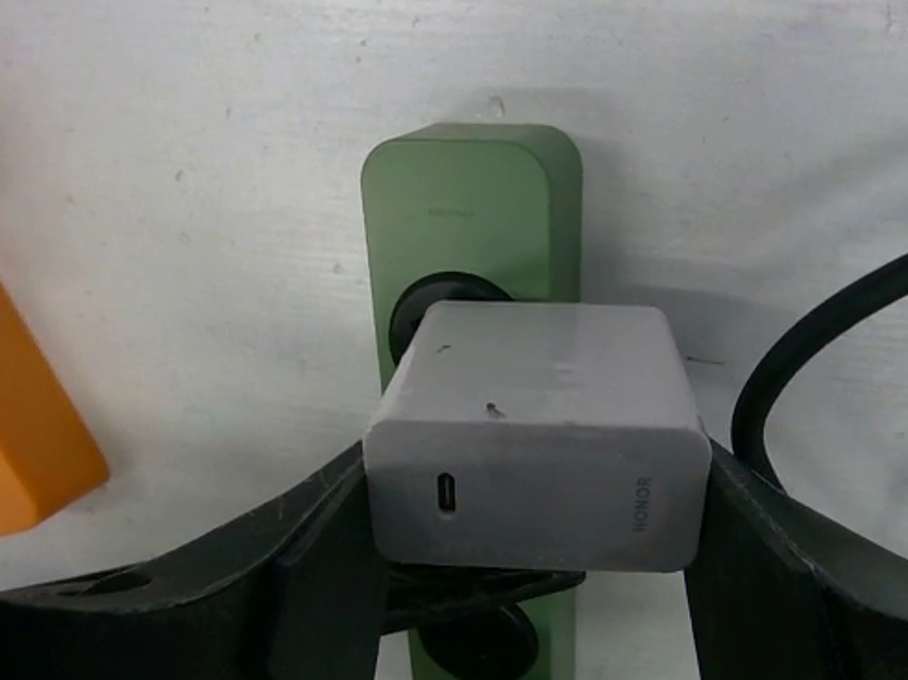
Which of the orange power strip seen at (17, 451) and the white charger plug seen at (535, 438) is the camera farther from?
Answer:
The orange power strip is farther.
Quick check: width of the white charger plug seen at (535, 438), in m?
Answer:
Maybe 0.05 metres.
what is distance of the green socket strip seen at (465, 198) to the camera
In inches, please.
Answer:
I'd say 6 inches.
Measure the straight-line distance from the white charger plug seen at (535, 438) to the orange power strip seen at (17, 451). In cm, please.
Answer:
Approximately 21 centimetres.
